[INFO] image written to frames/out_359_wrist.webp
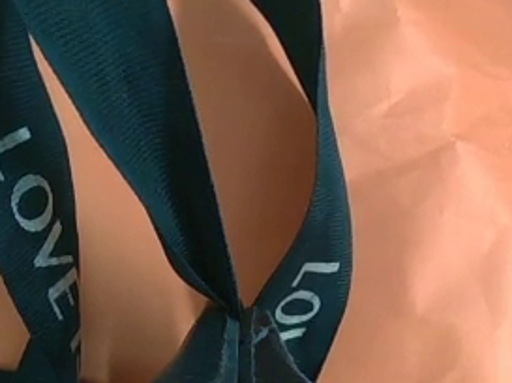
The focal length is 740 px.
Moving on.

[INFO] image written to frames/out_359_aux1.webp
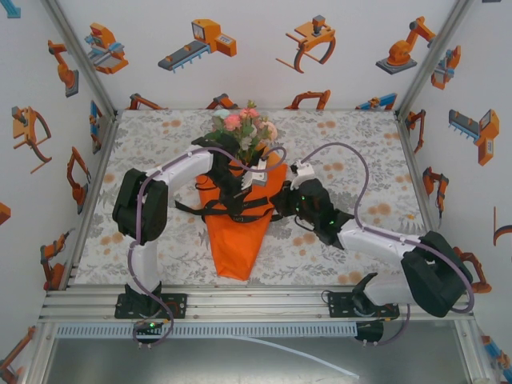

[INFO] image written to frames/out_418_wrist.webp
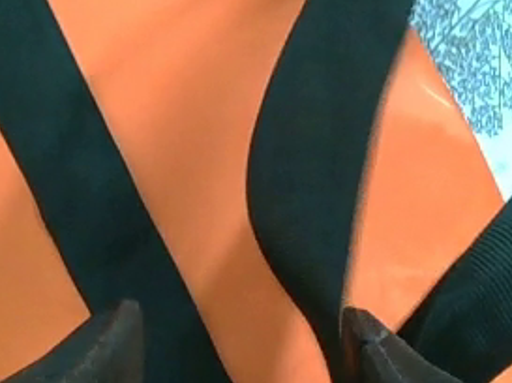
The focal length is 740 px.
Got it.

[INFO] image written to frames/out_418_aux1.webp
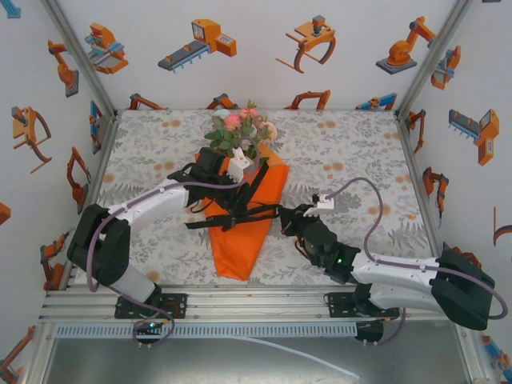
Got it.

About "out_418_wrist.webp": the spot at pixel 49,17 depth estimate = 17.2 cm
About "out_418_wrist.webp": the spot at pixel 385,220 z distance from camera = 20.6 cm
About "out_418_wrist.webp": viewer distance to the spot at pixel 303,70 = 19.2 cm
